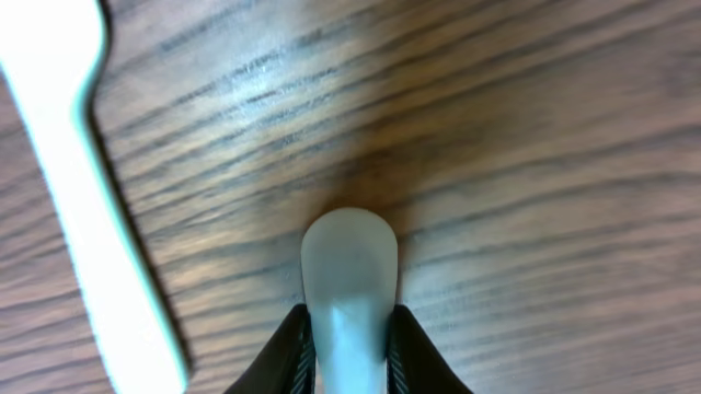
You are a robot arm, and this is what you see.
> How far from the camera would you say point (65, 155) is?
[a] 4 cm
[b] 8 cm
[b] 8 cm
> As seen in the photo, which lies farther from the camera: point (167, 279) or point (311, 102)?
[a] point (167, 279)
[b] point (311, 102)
[a] point (167, 279)
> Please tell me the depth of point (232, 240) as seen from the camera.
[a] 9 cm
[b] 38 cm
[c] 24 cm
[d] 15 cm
[a] 9 cm
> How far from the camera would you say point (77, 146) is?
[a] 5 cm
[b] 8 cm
[b] 8 cm
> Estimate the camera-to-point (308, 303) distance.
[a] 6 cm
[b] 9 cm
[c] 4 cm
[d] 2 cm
[b] 9 cm
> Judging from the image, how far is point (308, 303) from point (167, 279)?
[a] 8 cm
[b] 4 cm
[b] 4 cm
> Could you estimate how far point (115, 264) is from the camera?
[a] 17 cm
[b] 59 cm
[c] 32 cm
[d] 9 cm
[d] 9 cm
